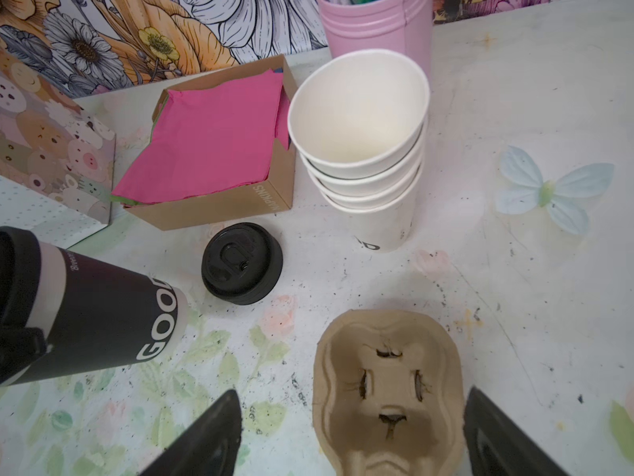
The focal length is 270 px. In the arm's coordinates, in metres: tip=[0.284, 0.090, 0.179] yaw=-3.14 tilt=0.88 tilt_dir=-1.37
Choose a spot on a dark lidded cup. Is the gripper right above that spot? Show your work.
Dark lidded cup: at (102, 317)
Spot straight below the gripper: (394, 382)
Gap right in the picture ≈ -0.176 m
Gap up in the picture ≈ 0.036 m
Picture right, in the arm's axes = (cos(yaw), sin(yaw)) = (cos(-3.14), sin(-3.14)) = (-1.000, -0.002)
Picture up, in the arm's axes = (-sin(yaw), cos(yaw)) = (0.002, -1.000)
Move = gap right · picture right + gap up · picture up = -0.176 · (-1.000, -0.002) + 0.036 · (0.002, -1.000) = (0.176, -0.036) m
Target = tip + move = (0.284, 0.090) + (0.176, -0.036) = (0.460, 0.054) m
Length of the move = √(0.176² + (-0.036)²) = 0.180 m
Lined up (within 0.02 m)? 0.180 ≥ 0.02, so no
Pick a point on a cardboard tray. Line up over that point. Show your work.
Cardboard tray: at (226, 206)
Spot straight below the gripper: (394, 382)
Gap right in the picture ≈ -0.204 m
Gap up in the picture ≈ 0.185 m
Picture right, in the arm's axes = (cos(yaw), sin(yaw)) = (cos(-3.14), sin(-3.14)) = (-1.000, -0.002)
Picture up, in the arm's axes = (-sin(yaw), cos(yaw)) = (0.002, -1.000)
Move = gap right · picture right + gap up · picture up = -0.204 · (-1.000, -0.002) + 0.185 · (0.002, -1.000) = (0.204, -0.185) m
Target = tip + move = (0.284, 0.090) + (0.204, -0.185) = (0.488, -0.095) m
Length of the move = √(0.204² + (-0.185)²) = 0.275 m
Lined up before the move (within 0.02 m)? 0.275 ≥ 0.02, so no
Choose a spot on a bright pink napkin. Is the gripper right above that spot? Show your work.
Bright pink napkin: at (214, 140)
Spot straight below the gripper: (394, 382)
Gap right in the picture ≈ -0.235 m
Gap up in the picture ≈ 0.282 m
Picture right, in the arm's axes = (cos(yaw), sin(yaw)) = (cos(-3.14), sin(-3.14)) = (-1.000, -0.002)
Picture up, in the arm's axes = (-sin(yaw), cos(yaw)) = (0.002, -1.000)
Move = gap right · picture right + gap up · picture up = -0.235 · (-1.000, -0.002) + 0.282 · (0.002, -1.000) = (0.236, -0.282) m
Target = tip + move = (0.284, 0.090) + (0.236, -0.282) = (0.520, -0.192) m
Length of the move = √(0.236² + (-0.282)²) = 0.368 m
Lined up (within 0.02 m)? 0.368 ≥ 0.02, so no
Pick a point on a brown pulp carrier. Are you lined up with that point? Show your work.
Brown pulp carrier: at (337, 342)
Spot straight below the gripper: (394, 382)
Gap right in the picture ≈ -0.041 m
Gap up in the picture ≈ 0.028 m
Picture right, in the arm's axes = (cos(yaw), sin(yaw)) = (cos(-3.14), sin(-3.14)) = (-1.000, -0.002)
Picture up, in the arm's axes = (-sin(yaw), cos(yaw)) = (0.002, -1.000)
Move = gap right · picture right + gap up · picture up = -0.041 · (-1.000, -0.002) + 0.028 · (0.002, -1.000) = (0.041, -0.028) m
Target = tip + move = (0.284, 0.090) + (0.041, -0.028) = (0.325, 0.062) m
Length of the move = √(0.041² + (-0.028)²) = 0.050 m
Lined up (within 0.02 m)? 0.050 ≥ 0.02, so no
